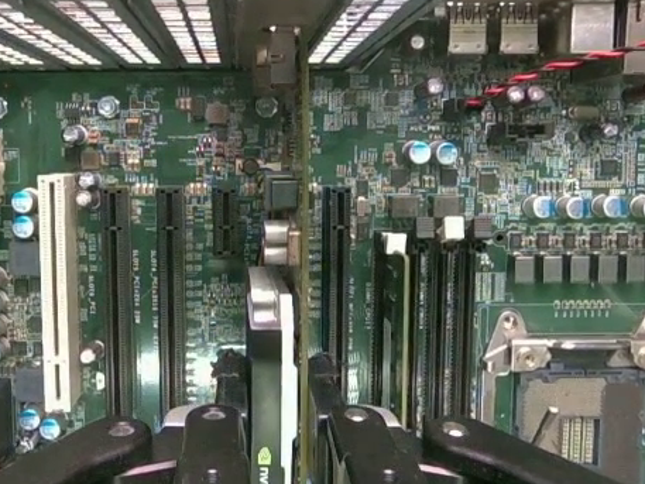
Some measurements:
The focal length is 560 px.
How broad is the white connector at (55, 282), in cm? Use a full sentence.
The width across the white connector at (55, 282) works out to 1.3 centimeters.
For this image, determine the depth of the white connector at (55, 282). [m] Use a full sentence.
The range from the camera to the white connector at (55, 282) is 0.201 meters.
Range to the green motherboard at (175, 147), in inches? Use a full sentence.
In camera coordinates, the green motherboard at (175, 147) has a depth of 8.2 inches.
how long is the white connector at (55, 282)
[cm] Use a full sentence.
At full length, the white connector at (55, 282) measures close to 8.6 centimeters.
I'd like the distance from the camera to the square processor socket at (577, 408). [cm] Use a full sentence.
The square processor socket at (577, 408) has a depth from the camera of 21.2 centimeters.
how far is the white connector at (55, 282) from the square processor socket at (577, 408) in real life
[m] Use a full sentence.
The square processor socket at (577, 408) and the white connector at (55, 282) sit about 0.204 meters from each other.
